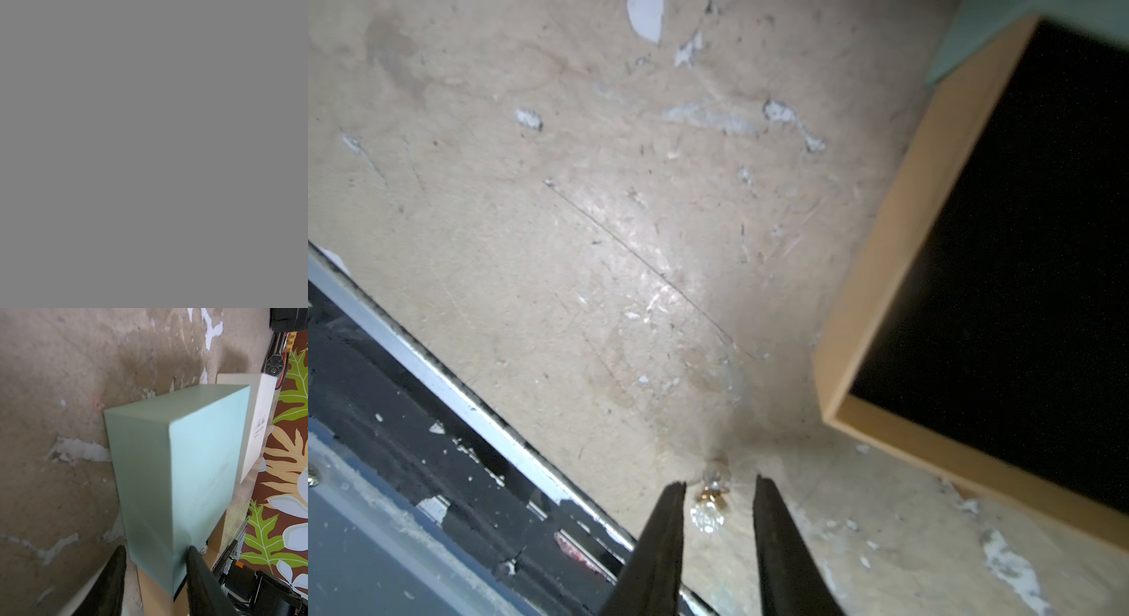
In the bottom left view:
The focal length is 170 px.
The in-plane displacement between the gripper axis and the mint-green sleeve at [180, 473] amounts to 0.8 cm to the right and 5.4 cm up.
